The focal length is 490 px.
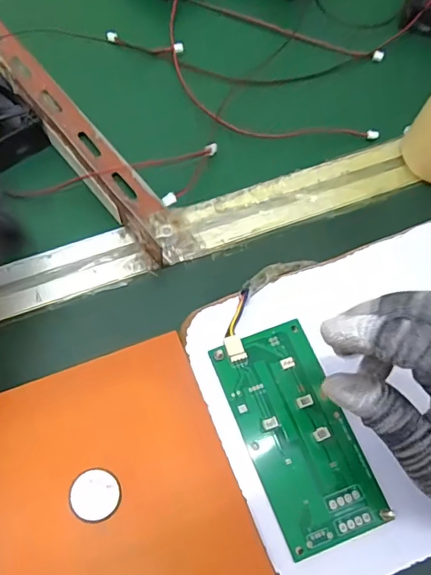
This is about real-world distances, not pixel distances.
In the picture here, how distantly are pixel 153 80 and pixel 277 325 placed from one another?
1.108ft

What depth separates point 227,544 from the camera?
0.276m

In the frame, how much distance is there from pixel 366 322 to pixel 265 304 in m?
0.125

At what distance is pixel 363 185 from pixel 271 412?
209 millimetres

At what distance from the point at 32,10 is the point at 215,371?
1.356 ft

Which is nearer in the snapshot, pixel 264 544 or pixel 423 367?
pixel 423 367

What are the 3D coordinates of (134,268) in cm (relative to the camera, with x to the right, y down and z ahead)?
(-6.1, -1.3, 36.8)

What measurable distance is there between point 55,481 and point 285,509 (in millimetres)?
138

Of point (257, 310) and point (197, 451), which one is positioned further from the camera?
point (257, 310)

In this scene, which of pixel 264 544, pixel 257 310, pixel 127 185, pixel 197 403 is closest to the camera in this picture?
pixel 264 544

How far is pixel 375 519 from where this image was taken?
0.932 ft

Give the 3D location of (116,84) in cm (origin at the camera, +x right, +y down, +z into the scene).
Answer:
(-10.7, -21.5, 54.8)

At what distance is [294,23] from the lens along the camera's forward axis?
52.4cm

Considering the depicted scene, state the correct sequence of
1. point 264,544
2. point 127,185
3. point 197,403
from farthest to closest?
point 127,185, point 197,403, point 264,544

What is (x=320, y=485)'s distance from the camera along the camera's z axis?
29.0cm

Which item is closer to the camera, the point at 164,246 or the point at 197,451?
the point at 197,451

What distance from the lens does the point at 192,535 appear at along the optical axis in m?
0.279

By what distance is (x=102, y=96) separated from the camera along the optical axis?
0.555 m

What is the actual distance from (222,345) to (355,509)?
0.415 feet

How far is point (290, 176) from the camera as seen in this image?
16.20 inches

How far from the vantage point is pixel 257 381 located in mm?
316

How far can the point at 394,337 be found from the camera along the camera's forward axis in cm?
21.2

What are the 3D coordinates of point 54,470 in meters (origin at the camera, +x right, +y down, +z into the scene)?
(-0.097, 0.111, 0.285)
